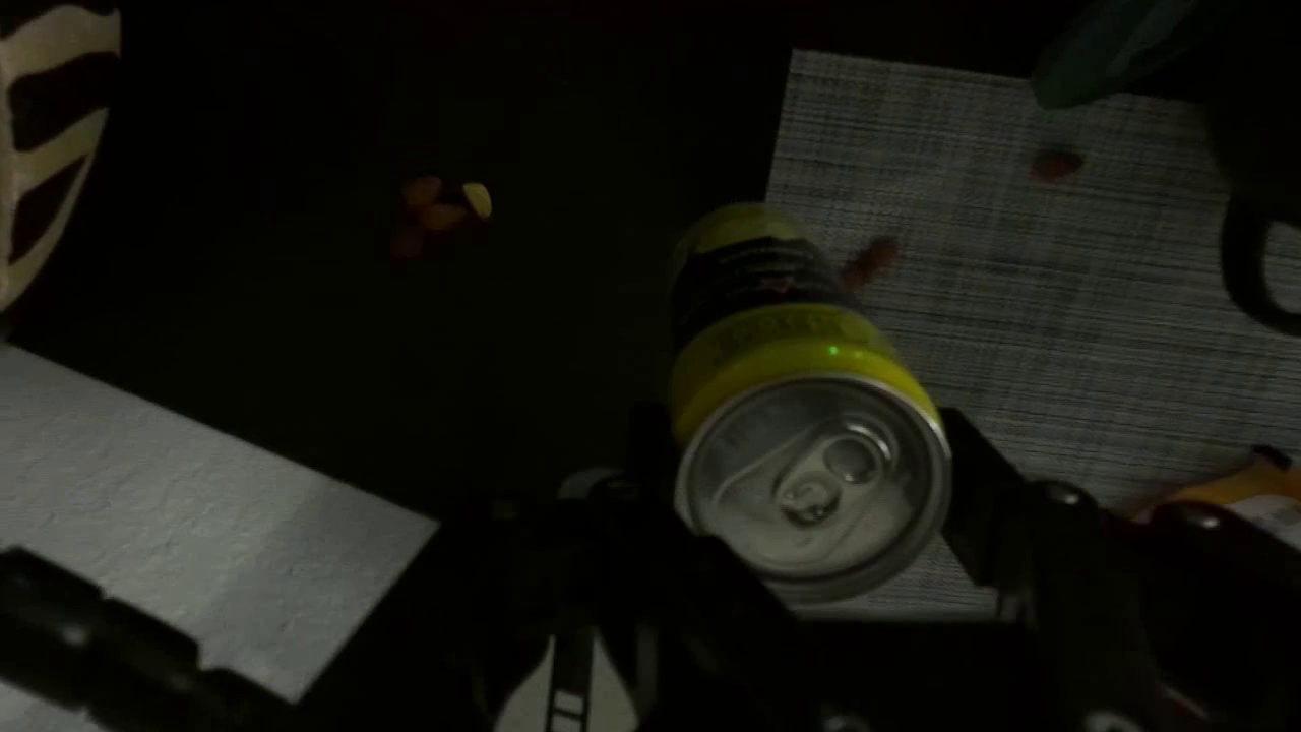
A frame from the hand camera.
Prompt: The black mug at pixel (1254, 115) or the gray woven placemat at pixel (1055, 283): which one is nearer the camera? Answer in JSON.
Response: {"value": "black mug"}

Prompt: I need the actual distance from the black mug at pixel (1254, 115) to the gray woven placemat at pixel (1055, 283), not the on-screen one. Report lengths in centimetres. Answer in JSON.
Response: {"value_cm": 9.8}

